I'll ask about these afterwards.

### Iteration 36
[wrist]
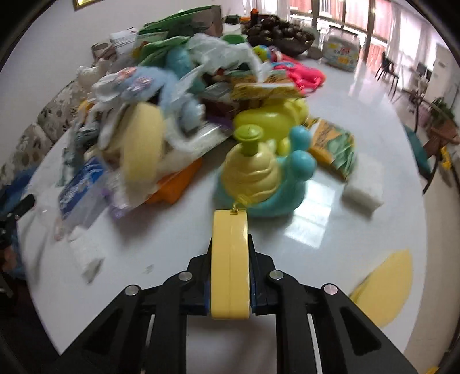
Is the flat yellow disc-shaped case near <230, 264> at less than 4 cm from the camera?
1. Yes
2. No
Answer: 2

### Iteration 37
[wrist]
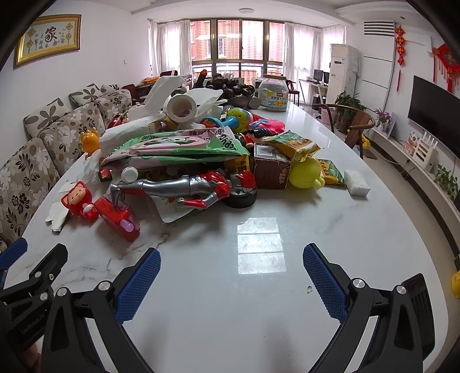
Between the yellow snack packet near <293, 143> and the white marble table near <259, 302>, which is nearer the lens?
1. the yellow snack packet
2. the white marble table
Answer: 2
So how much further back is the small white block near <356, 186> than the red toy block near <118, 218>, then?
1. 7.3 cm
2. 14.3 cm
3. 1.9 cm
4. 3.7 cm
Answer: 1
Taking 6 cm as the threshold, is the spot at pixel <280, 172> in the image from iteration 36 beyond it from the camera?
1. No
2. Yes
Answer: 2
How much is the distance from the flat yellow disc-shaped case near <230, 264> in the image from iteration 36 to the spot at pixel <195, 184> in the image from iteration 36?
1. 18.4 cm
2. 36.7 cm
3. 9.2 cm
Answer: 3
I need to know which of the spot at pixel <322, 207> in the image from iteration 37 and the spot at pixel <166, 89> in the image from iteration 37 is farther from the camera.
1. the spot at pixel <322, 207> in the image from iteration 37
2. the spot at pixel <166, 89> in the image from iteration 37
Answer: 2
